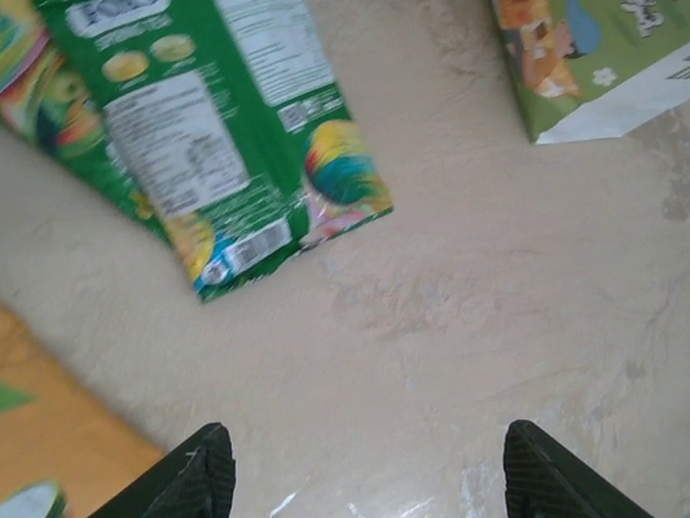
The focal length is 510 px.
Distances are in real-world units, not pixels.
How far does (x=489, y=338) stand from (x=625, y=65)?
0.628 feet

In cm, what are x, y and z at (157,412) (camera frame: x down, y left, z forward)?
(7.6, 9.2, 24.9)

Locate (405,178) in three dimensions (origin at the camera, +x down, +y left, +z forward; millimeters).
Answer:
(-53, -40, 335)

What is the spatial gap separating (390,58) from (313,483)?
27.5 centimetres

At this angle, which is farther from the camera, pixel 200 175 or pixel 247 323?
pixel 247 323

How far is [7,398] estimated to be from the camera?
20.4cm

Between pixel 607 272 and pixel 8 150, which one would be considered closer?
pixel 8 150

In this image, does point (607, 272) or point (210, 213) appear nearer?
point (210, 213)

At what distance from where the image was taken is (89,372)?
24.0cm

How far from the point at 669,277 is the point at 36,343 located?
1.543ft

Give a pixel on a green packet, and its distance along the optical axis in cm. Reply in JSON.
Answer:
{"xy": [212, 135], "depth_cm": 24.9}

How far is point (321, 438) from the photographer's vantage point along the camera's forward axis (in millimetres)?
279

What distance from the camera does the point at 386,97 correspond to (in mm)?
341

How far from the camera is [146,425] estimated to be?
246 millimetres

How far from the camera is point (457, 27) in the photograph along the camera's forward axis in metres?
0.381

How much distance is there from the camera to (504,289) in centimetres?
35.2

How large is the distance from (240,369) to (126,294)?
0.226 ft

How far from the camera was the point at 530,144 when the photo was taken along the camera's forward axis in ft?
1.276
